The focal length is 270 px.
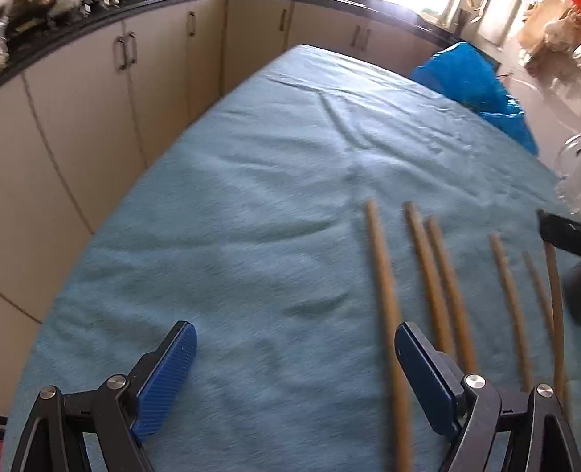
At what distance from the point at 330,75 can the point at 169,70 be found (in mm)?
952

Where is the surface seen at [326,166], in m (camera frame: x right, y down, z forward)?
(0.029, -0.057, 0.215)

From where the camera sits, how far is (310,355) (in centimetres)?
12.6

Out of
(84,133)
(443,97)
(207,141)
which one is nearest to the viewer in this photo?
(207,141)

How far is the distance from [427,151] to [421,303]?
0.19 meters

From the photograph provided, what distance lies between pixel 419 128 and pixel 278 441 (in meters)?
0.35

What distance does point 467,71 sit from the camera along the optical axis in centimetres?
55.2

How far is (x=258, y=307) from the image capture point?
137mm

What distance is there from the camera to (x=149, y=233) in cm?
14.8

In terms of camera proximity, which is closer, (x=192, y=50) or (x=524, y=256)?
(x=524, y=256)

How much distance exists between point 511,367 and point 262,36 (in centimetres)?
159.9

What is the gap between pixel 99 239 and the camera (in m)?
0.14

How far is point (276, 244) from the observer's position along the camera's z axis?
0.530 feet

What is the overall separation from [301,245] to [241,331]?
0.06 metres

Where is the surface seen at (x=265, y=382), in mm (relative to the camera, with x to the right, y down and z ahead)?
(-12, 68, 114)

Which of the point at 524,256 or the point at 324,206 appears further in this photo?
the point at 524,256

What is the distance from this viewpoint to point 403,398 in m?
0.12

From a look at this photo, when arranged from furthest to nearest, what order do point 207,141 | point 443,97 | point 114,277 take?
point 443,97, point 207,141, point 114,277

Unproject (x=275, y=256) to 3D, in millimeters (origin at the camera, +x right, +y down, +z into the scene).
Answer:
(-9, 12, 156)

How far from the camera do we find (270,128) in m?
0.23

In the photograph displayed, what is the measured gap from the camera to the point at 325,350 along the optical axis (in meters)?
0.13

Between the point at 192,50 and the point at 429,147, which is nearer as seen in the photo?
the point at 429,147

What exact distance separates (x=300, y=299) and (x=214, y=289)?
45mm
